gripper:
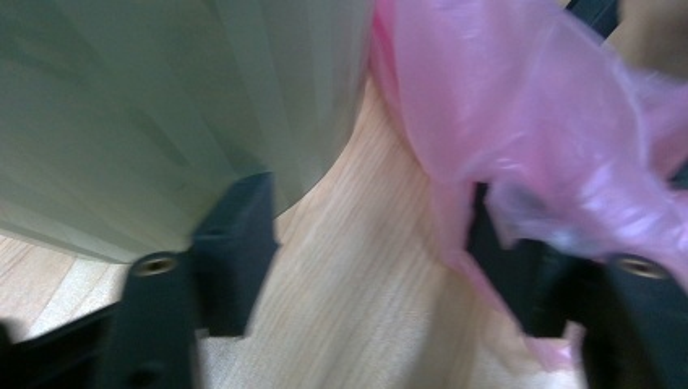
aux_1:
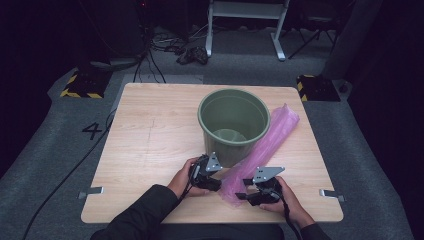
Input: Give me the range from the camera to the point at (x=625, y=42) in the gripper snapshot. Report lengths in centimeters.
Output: 15.3
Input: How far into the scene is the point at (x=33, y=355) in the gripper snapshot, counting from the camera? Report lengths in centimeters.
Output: 5.8
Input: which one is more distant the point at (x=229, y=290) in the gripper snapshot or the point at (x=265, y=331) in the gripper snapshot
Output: point at (x=265, y=331) in the gripper snapshot
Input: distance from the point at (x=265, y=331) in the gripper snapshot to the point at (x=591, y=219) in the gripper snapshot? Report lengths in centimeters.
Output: 9.7
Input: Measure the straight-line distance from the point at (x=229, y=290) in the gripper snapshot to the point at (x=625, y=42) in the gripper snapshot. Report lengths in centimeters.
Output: 18.9
